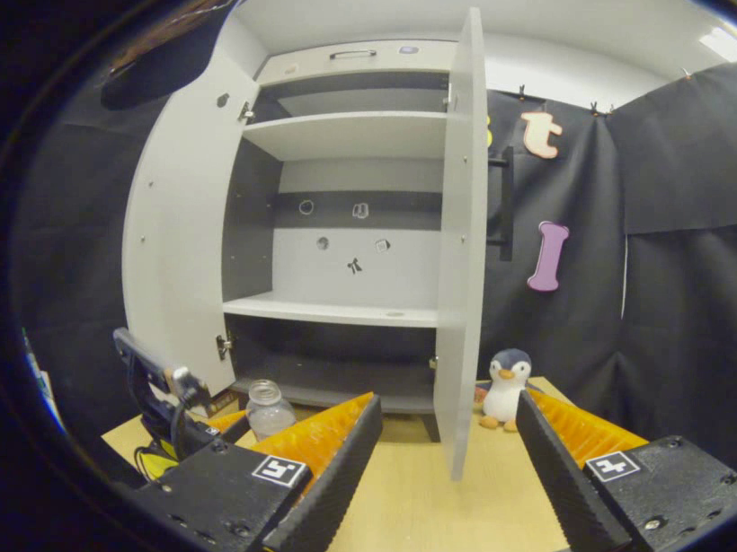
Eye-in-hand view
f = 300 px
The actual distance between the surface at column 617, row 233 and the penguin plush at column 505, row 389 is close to 881 millimetres.
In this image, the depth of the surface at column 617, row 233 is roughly 838 millimetres.
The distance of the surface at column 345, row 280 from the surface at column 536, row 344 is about 798 millimetres.
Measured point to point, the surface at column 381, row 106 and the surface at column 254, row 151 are 377 millimetres apart.
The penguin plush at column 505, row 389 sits 619 millimetres from the camera.
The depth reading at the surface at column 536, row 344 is 981 millimetres.
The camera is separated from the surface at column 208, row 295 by 549 millimetres.
